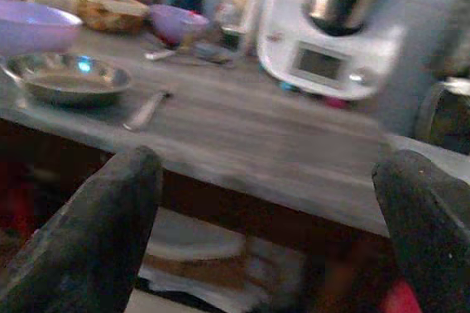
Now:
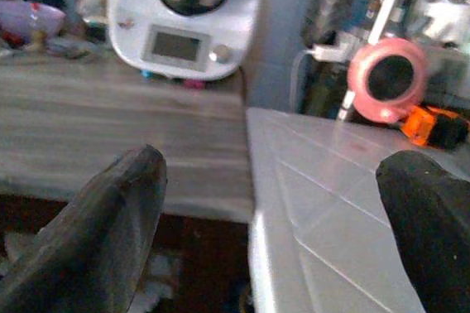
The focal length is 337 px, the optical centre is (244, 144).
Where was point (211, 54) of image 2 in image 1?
[352, 75]
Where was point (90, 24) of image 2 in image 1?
[229, 32]
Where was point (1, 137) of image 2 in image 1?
[212, 134]
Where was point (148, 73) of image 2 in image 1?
[291, 86]
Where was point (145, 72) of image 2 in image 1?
[288, 85]
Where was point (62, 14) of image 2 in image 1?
[205, 21]
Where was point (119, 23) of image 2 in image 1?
[269, 36]
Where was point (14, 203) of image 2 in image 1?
[236, 197]
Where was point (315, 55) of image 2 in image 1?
[451, 87]
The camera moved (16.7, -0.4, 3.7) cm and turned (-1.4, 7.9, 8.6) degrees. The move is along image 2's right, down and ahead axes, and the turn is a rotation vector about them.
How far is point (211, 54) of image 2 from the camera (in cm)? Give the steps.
Match in image 1: (352, 75)
Lens distortion: small
Without the rotation = (352, 75) rotated by (1.4, -7.9, -8.6) degrees = (292, 57)
Disparity in x = 292 - 211 = 81 px
Pixels from centre = 292 - 244 = 48 px
Depth = (focal length · move right - pixels from centre · move ahead) / disparity = (337 · 16.7 - 48 · 3.7) / 81 = (5627.9 - 177.6) / 81 = 5450.3 / 81 = 67.3 cm
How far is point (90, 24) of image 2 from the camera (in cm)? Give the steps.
Match in image 1: (229, 32)
Lens distortion: small
Without the rotation = (229, 32) rotated by (1.4, -7.9, -8.6) degrees = (164, 28)
Disparity in x = 164 - 90 = 74 px
Pixels from centre = 164 - 244 = -80 px
Depth = (focal length · move right - pixels from centre · move ahead) / disparity = (337 · 16.7 - (-80) · 3.7) / 74 = (5627.9 - (-296)) / 74 = 5923.9 / 74 = 80.1 cm
